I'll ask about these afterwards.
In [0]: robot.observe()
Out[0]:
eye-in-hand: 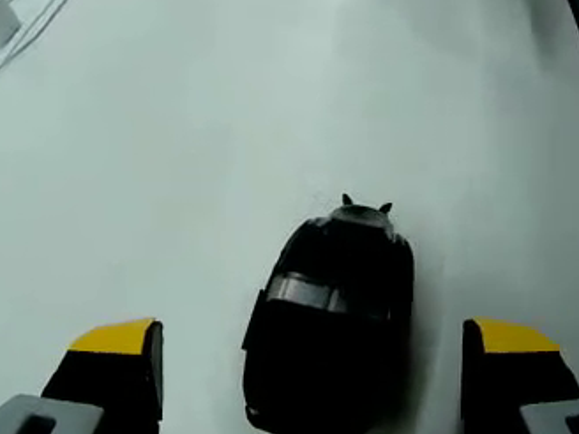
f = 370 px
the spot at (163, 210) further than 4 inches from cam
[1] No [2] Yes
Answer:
2
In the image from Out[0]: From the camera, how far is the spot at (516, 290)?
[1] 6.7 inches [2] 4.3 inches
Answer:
1
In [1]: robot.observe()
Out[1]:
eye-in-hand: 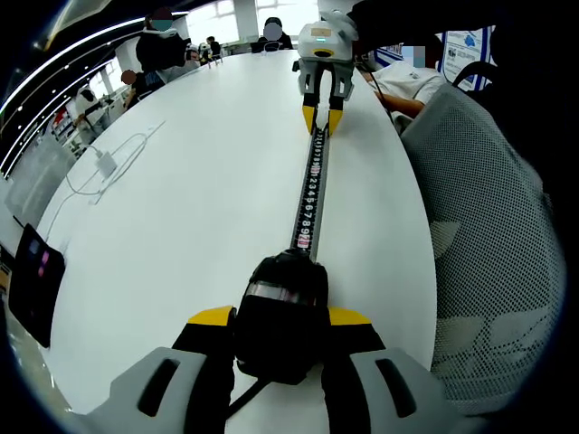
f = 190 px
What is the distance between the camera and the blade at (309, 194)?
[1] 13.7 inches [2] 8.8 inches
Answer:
2
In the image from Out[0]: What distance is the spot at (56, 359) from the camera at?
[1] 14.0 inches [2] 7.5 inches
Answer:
2
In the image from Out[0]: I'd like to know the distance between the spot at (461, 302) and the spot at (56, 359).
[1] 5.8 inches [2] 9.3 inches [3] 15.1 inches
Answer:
2
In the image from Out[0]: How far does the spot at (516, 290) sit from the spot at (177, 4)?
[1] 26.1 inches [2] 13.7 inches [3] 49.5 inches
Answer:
2
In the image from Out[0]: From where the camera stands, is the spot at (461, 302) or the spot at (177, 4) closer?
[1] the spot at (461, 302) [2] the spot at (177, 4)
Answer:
1
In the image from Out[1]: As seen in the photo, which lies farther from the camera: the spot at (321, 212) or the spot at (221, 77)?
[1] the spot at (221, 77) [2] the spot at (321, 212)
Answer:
1
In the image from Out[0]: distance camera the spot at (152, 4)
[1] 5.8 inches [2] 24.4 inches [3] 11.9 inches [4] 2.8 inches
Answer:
3
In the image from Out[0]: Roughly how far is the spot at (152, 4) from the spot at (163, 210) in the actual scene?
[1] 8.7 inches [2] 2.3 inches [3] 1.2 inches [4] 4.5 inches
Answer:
1
